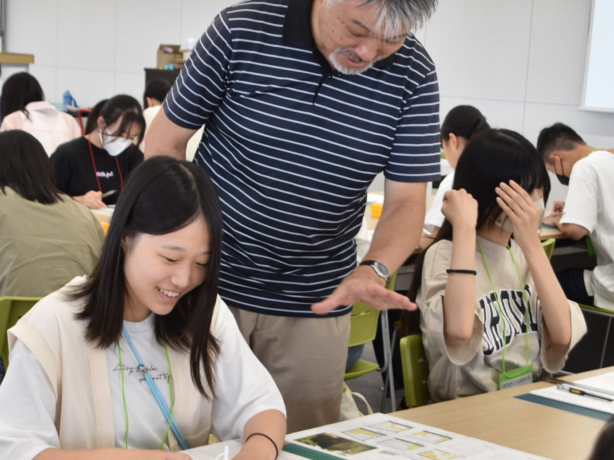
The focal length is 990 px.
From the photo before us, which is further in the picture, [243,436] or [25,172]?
[25,172]

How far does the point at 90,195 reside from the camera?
4533 mm

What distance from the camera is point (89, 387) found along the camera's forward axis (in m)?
1.71

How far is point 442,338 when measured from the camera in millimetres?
2432

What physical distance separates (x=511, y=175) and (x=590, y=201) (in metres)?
2.10

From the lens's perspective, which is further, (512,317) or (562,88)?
(562,88)

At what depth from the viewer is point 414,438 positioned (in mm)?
1891

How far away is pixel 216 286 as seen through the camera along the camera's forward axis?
1.76 meters

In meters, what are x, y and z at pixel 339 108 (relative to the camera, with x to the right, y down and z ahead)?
(0.07, -0.25, 2.02)

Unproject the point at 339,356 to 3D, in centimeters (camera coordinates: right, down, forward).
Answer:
(7, 27, 216)

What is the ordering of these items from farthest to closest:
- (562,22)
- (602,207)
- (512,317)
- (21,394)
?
(562,22)
(602,207)
(512,317)
(21,394)

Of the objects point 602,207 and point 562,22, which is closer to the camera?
point 602,207

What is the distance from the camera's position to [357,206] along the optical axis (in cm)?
213

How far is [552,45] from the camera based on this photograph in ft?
21.1

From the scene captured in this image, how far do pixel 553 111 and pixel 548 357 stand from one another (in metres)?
4.14

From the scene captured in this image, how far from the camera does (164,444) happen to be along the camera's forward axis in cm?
179

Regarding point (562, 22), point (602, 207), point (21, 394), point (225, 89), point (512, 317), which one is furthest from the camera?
point (562, 22)

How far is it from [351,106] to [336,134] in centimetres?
7

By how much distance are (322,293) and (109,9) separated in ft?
24.7

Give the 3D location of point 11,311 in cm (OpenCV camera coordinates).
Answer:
(-77, 21, 256)

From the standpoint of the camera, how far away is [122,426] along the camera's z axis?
5.72 feet

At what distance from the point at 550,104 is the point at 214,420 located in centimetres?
506

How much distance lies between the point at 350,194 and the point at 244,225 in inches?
9.0
